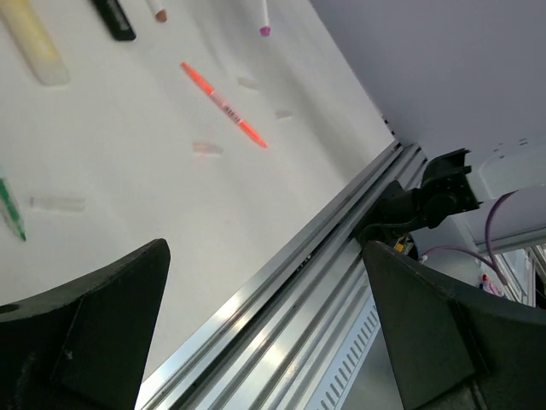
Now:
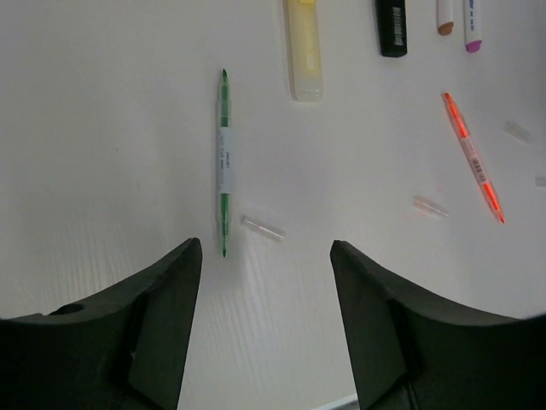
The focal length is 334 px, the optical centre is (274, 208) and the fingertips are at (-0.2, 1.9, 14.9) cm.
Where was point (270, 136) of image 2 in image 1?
[30, 120]
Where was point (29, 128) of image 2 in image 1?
out of view
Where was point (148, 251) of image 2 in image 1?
out of view
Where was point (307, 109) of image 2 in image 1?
[59, 92]
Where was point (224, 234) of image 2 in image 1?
[15, 219]
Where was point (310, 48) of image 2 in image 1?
[38, 35]
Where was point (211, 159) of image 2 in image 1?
out of view
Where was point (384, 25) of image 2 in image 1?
[106, 15]
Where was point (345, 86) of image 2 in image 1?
[92, 68]
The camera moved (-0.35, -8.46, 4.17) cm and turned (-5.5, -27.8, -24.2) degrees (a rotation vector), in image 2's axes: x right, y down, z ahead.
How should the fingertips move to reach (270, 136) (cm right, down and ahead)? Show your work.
Match in image 1: (30, 120)
Lens distortion: small
Corrected for the turn = (30, 120) rotated by (5.5, 27.8, 24.2) degrees = (269, 53)
Shift in y = 53 - 136 = -83 px
Pixels from centre = 53 - 208 = -155 px
Depth = (focal length * move down - pixels from centre * move ahead) / shift = (334 * (-8.46) - (-155) * 4.17) / (-83) = (-2825.64 - (-646.35)) / (-83) = -2179.29 / (-83) = 26.3 cm
Right of the camera = (x - centre x) * depth / focal length = (270 - 274) * 26.3 / 334 = -0.3 cm
Down from the camera = (y - centre y) * depth / focal length = (136 - 208) * 26.3 / 334 = -5.7 cm
Offset = (right, down, depth) - fingertips = (-0.3, -5.7, 26.3) - (-0.2, 1.9, 14.9) = (-0.1, -7.6, 11.4) cm
Between the fingers? no
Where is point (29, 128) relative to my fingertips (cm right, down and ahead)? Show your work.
Match in image 1: out of view, so can't triangulate
Depth by eye ≈ 20.9 cm
Right of the camera ≈ -15.6 cm
Down from the camera ≈ -5.1 cm
Offset = (right, down, depth) - fingertips = (-15.6, -5.1, 20.9) - (-0.2, 1.9, 14.9) = (-15.4, -7.0, 6.0) cm
Between the fingers? no
